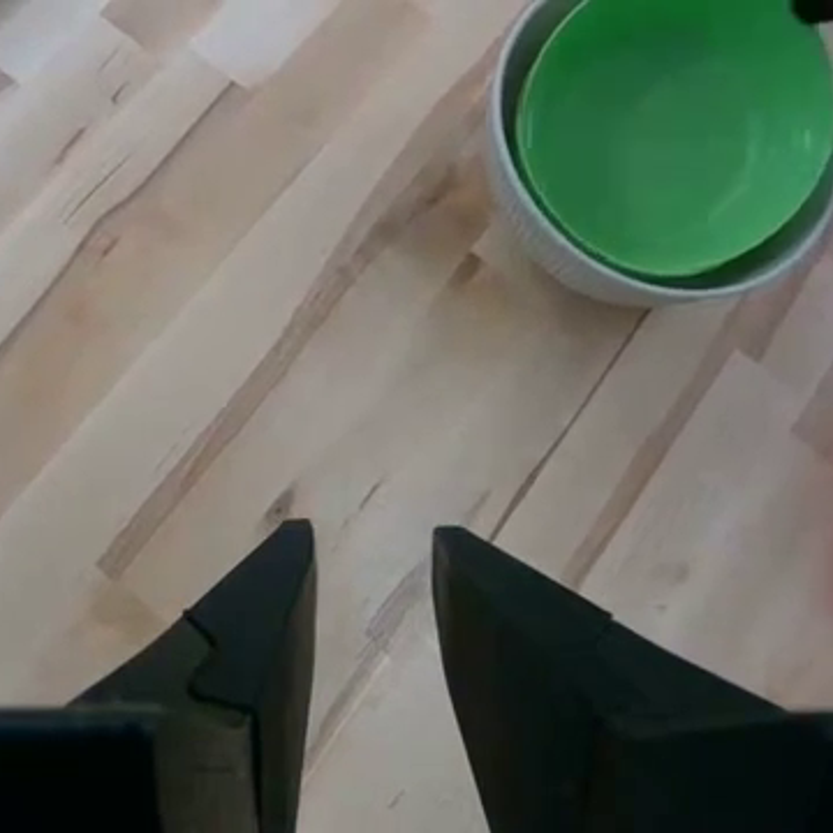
Moving right, would the gripper be retreating from the pale grey-white bowl at (787,253)?
no
In the camera view, which horizontal direction from the gripper is the green bowl at (679,114) in?
right
Up or down: where is the pale grey-white bowl at (787,253) in the image relative to the green bowl at (679,114)?
down
